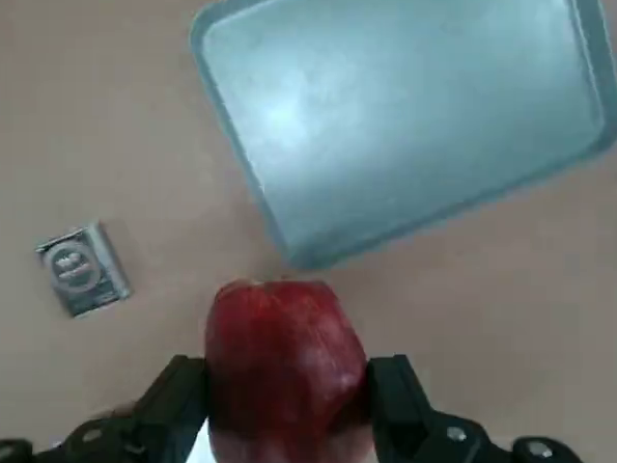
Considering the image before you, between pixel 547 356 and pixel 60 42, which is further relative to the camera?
pixel 547 356

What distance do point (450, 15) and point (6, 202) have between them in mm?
442

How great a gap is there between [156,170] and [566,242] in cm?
41.2

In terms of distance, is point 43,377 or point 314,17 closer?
point 314,17

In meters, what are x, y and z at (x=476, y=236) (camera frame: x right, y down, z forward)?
(0.168, 0.005, 0.397)

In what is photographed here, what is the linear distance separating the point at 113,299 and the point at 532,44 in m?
0.455

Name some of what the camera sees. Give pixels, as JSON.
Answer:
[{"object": "red apple", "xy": [283, 377]}]

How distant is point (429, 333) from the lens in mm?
413

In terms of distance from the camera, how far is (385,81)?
0.368 m

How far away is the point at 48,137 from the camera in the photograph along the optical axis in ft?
1.204

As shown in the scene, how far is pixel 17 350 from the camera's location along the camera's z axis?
400 mm

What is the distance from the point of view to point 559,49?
368mm

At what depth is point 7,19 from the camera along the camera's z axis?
35.0 cm

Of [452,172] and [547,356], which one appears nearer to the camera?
[452,172]

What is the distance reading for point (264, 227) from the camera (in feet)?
1.272

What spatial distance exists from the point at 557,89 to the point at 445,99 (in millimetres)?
109

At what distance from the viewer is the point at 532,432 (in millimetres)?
438

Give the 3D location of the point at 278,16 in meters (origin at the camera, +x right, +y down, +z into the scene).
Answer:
(-0.026, -0.190, 0.356)
